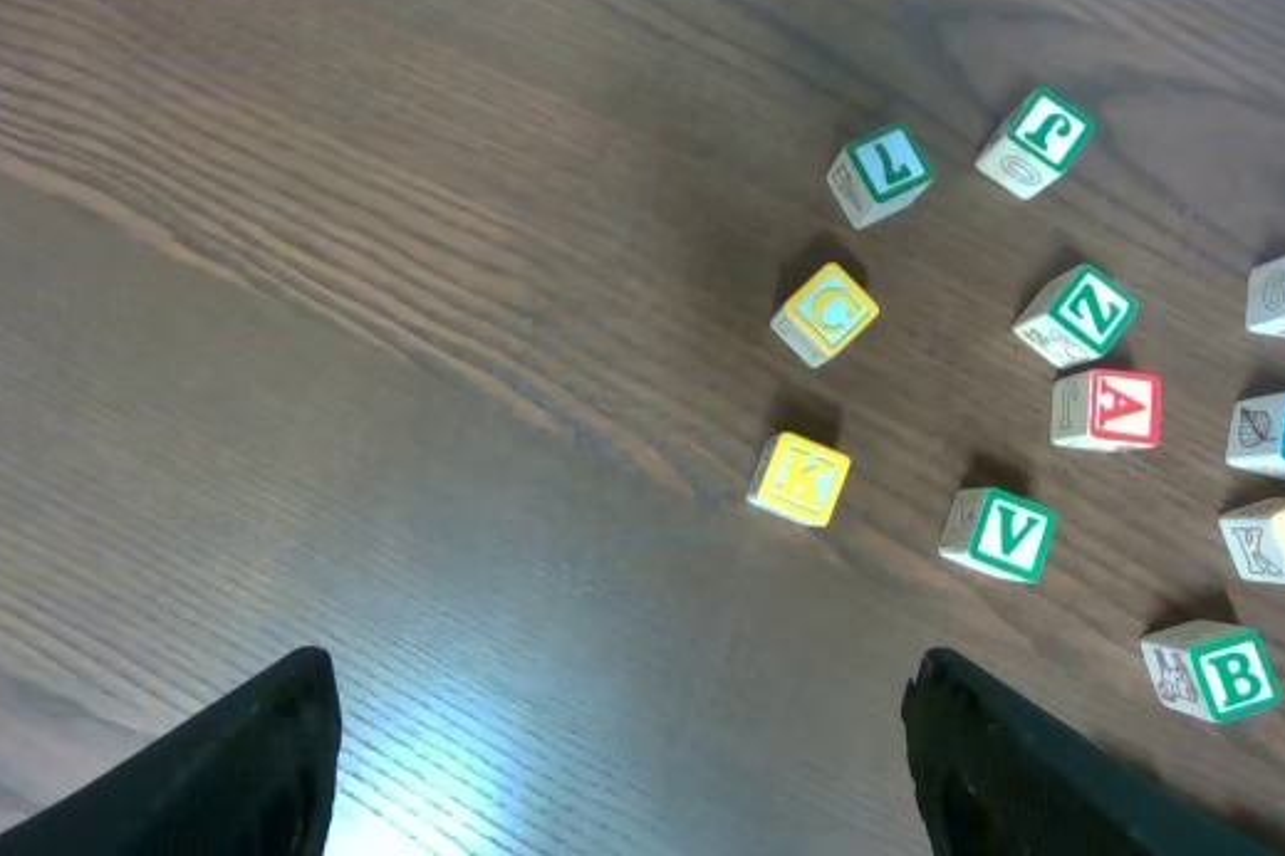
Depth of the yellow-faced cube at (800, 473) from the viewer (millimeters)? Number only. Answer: 323
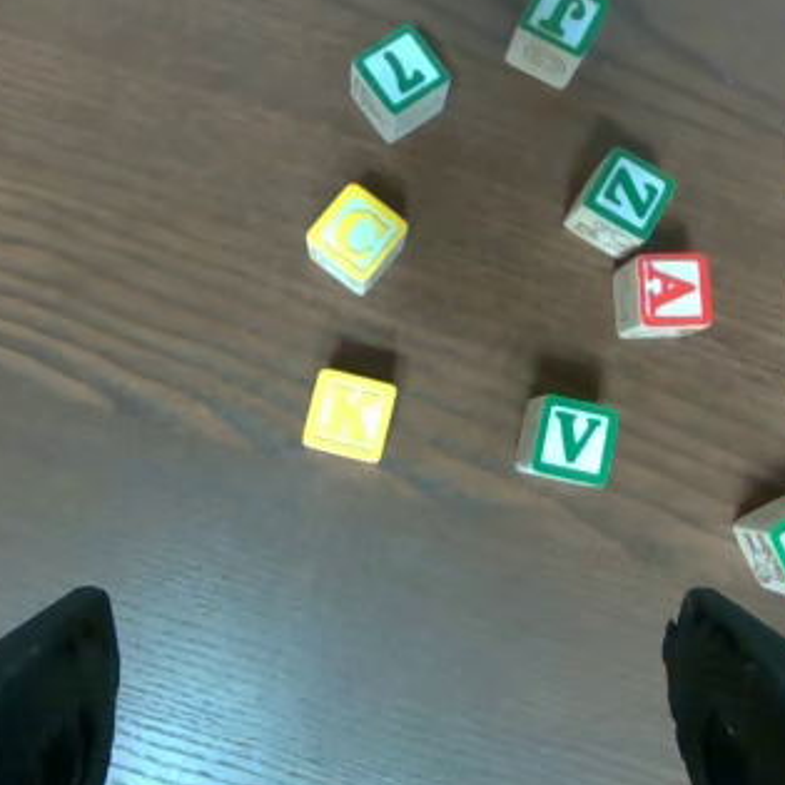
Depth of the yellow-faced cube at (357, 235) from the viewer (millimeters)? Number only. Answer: 316
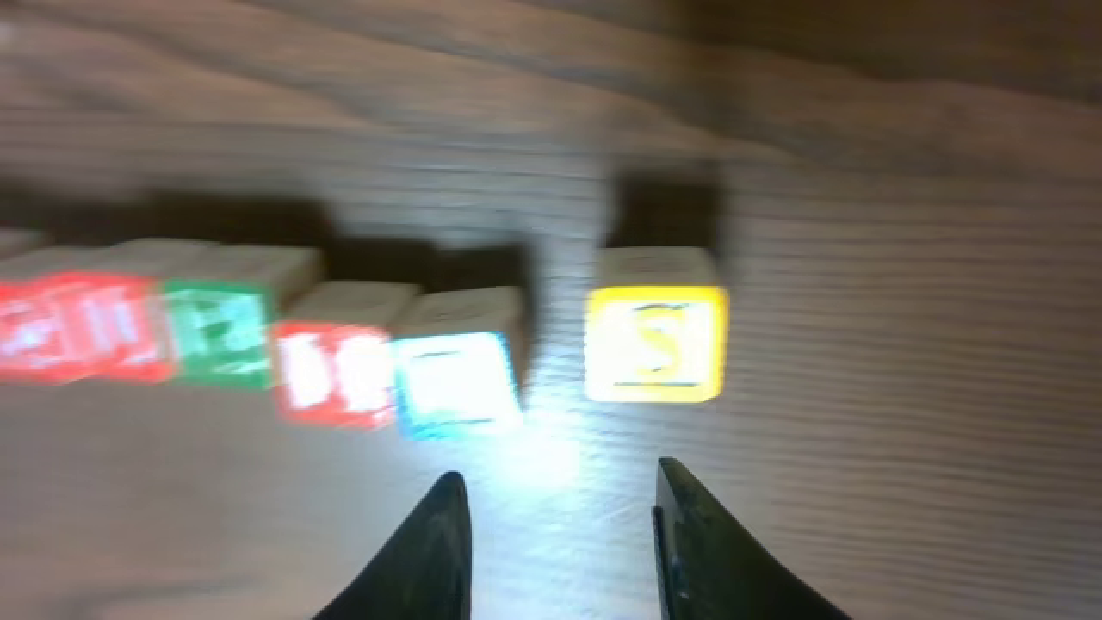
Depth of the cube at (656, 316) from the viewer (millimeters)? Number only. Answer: 128
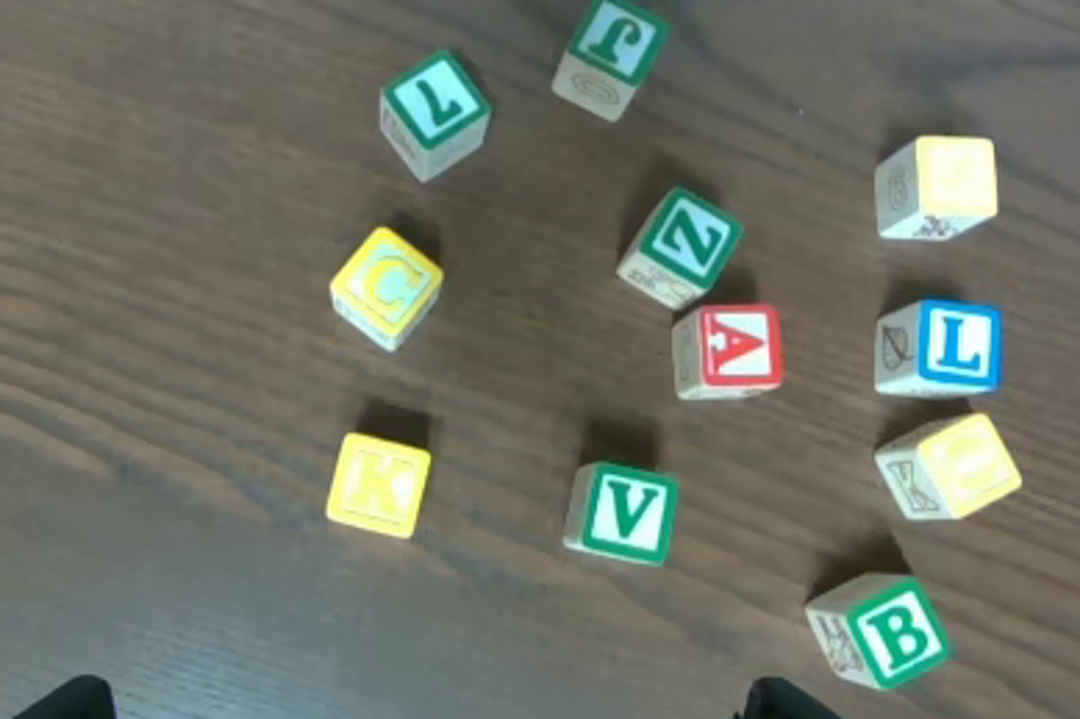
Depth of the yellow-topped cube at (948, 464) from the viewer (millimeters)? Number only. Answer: 318
